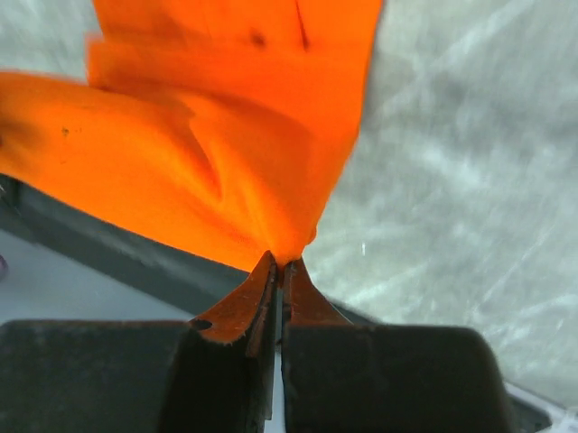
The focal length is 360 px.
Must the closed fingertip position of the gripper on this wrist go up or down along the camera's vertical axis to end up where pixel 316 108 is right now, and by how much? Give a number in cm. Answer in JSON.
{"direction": "up", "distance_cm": 9.0}

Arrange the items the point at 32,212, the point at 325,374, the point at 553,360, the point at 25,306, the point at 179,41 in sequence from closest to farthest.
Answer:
the point at 325,374, the point at 179,41, the point at 553,360, the point at 32,212, the point at 25,306

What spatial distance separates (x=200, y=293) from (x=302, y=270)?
0.976 ft

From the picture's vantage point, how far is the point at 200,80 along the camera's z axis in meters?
0.25

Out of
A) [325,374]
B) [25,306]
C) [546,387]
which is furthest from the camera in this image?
[25,306]

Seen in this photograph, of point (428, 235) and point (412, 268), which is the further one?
point (412, 268)

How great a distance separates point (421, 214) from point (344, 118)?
99 millimetres

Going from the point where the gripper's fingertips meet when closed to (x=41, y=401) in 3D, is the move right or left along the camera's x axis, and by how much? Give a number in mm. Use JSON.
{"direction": "left", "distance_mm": 16}

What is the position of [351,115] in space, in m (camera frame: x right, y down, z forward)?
(0.037, -0.067, 0.239)

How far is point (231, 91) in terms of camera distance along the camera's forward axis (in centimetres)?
24.4

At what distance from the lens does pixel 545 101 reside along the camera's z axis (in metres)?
0.21

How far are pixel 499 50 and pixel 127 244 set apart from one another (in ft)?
1.19

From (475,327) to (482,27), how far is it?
0.838 ft

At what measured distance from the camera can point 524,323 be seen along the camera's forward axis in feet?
1.02

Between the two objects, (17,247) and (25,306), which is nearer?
(17,247)

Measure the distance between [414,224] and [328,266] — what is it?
89 mm

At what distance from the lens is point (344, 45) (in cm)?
22.0

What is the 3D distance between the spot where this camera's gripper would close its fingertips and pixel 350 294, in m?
0.21

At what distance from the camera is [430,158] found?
0.25 metres

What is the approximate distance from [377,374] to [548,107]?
250 mm

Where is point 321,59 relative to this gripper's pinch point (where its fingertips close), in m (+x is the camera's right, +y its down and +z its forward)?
(0.021, -0.117, 0.076)

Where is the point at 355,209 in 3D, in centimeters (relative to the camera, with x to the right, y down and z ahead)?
(4.8, -0.4, 29.0)

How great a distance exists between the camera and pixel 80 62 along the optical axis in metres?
0.28

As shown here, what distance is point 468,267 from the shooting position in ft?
0.96

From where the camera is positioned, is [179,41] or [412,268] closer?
[179,41]

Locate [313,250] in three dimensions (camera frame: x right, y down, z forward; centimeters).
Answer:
(1.6, 3.2, 32.3)

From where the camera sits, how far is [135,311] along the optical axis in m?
0.44
